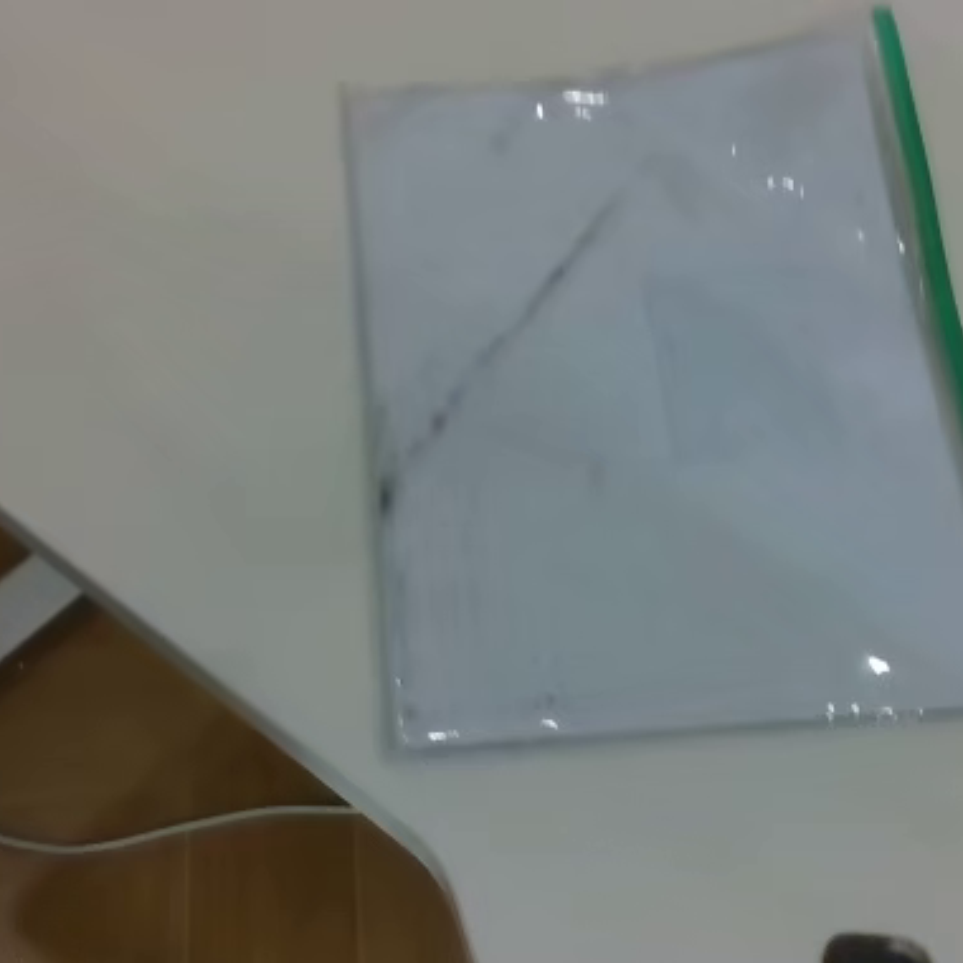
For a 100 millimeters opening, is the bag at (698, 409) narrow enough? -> no
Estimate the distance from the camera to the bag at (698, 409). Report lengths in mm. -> 585
